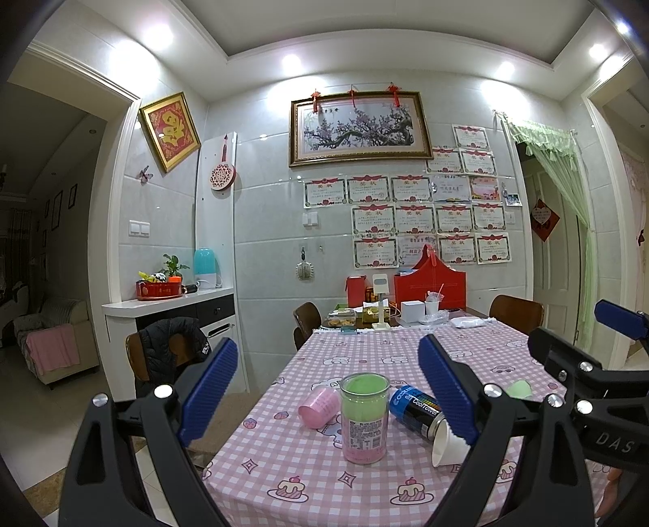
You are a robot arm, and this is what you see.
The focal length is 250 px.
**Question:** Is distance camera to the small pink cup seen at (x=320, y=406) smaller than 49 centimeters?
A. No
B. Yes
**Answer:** B. Yes

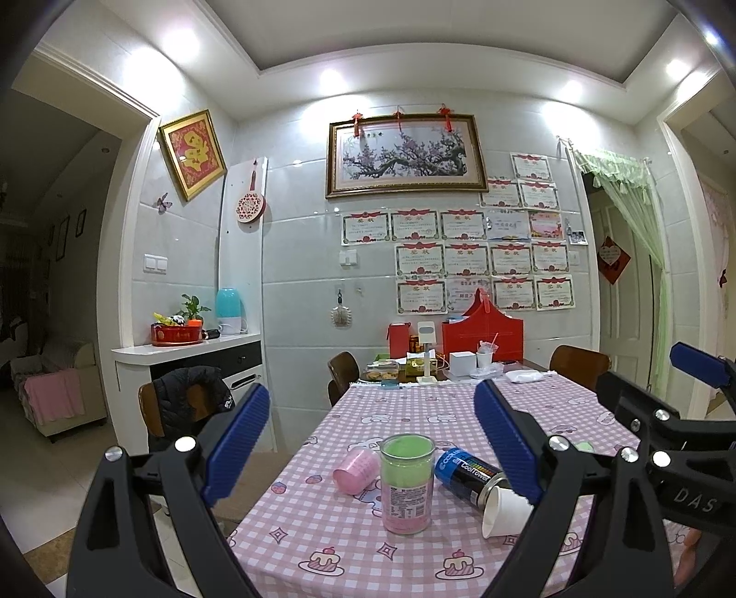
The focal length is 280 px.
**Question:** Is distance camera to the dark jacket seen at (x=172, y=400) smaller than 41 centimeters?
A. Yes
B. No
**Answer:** B. No

